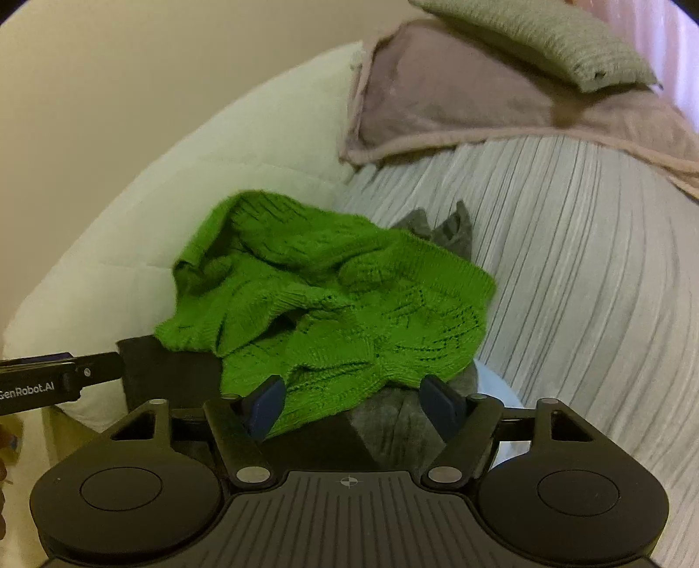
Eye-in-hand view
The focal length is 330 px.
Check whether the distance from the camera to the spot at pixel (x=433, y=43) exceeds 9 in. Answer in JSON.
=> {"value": true}
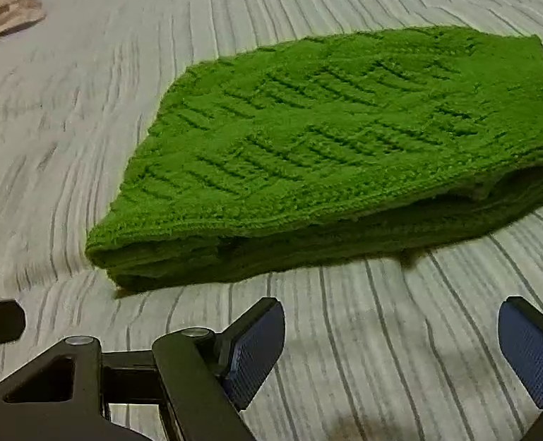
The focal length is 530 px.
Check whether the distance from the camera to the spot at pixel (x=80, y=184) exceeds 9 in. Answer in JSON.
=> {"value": true}
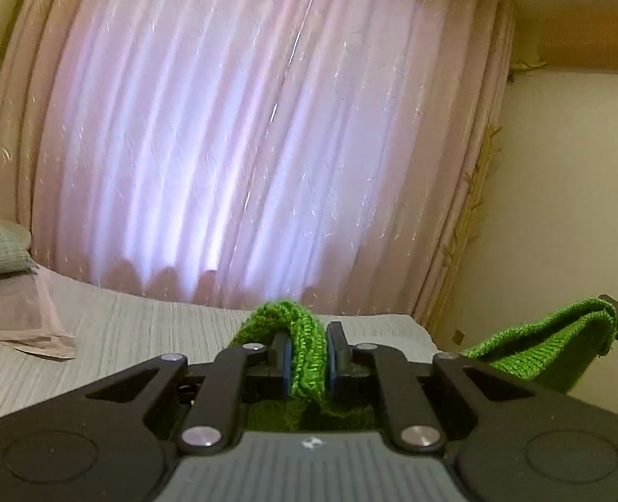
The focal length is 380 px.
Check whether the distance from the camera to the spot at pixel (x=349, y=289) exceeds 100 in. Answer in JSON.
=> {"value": false}
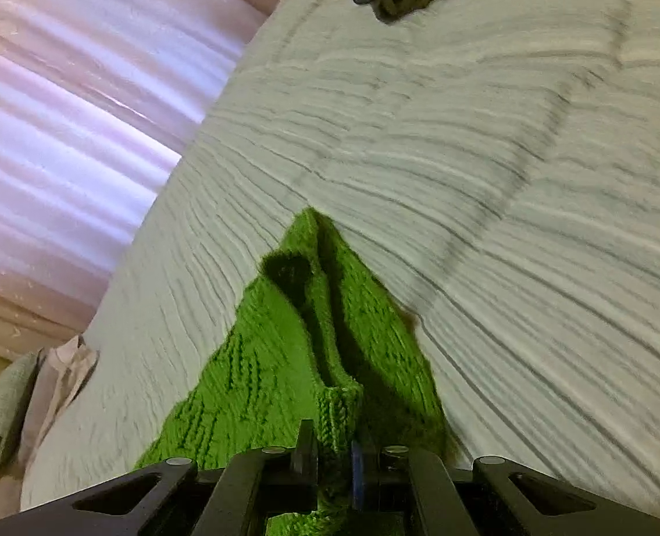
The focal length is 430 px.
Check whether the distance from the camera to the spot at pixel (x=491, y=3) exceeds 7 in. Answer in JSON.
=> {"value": true}
